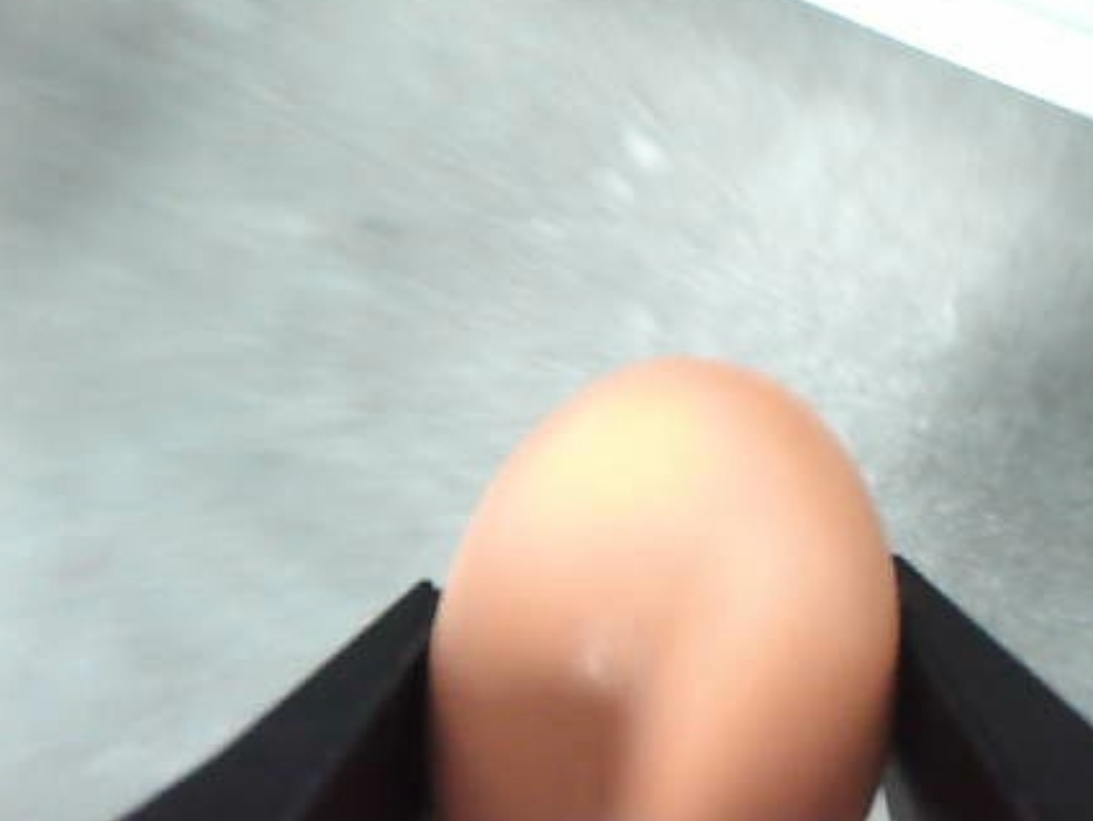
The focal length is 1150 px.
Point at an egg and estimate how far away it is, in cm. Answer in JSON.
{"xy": [665, 640], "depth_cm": 8.7}
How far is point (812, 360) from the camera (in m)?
0.27
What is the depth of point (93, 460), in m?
0.29
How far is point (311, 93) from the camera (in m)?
0.31
